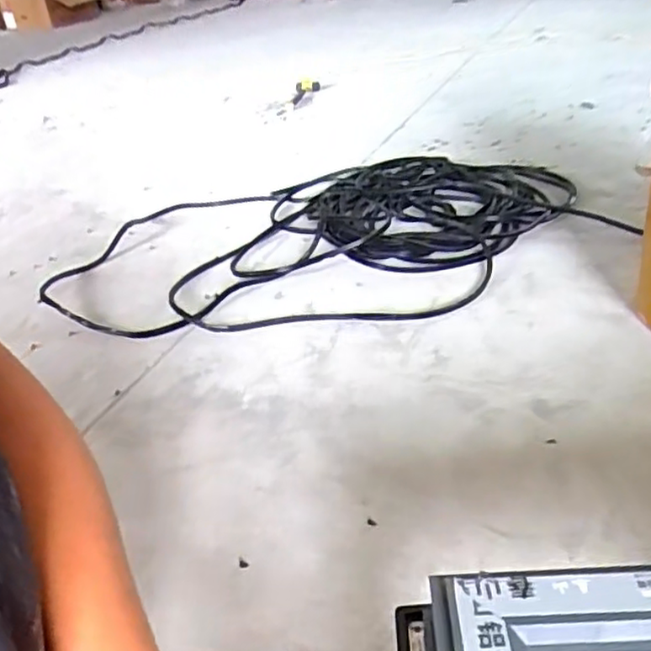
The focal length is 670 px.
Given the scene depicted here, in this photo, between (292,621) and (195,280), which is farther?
(195,280)

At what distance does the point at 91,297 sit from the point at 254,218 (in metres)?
0.346

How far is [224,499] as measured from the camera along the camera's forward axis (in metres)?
0.688

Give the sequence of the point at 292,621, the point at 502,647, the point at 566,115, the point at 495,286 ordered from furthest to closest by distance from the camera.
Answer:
the point at 566,115 > the point at 495,286 > the point at 292,621 > the point at 502,647

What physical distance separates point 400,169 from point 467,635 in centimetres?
106.5

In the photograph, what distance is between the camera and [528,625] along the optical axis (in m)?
0.370

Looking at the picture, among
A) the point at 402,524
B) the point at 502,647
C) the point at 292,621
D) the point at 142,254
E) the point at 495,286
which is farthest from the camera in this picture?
the point at 142,254

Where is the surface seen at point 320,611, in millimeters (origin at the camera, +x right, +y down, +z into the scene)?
(-5, 246, 570)

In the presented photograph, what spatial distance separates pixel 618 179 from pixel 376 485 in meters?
0.839

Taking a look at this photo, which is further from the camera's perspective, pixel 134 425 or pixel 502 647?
pixel 134 425

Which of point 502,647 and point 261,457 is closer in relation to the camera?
point 502,647

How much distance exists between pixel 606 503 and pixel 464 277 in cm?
46.5

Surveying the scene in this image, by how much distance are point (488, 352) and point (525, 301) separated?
0.150m

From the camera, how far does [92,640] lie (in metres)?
0.261

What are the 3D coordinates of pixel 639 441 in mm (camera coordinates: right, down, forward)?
(325, 120, 682)

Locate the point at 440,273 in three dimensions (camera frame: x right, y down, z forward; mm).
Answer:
(181, -82, 1050)

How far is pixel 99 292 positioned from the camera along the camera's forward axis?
109.8 cm

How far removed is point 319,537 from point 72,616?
39.9 centimetres

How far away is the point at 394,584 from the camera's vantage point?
582 millimetres

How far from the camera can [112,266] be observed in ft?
3.858

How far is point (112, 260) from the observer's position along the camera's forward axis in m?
1.188

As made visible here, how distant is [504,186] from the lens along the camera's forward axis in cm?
122.3

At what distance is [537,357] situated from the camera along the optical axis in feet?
2.716
